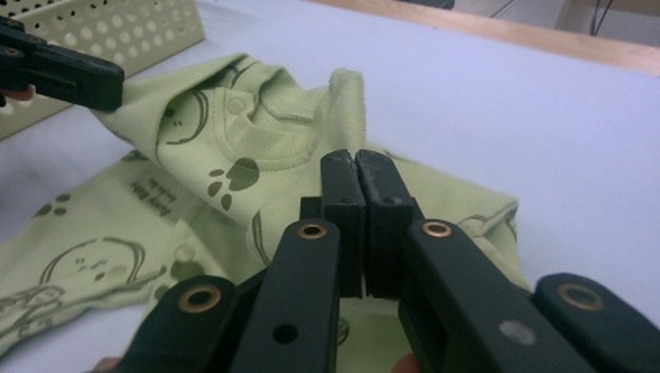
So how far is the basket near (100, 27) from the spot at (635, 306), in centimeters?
44.3 centimetres
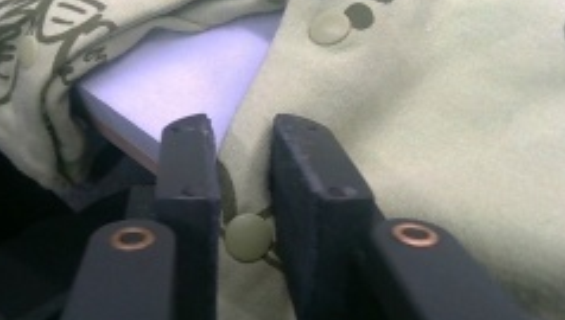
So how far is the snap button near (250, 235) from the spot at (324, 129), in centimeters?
2.5 centimetres
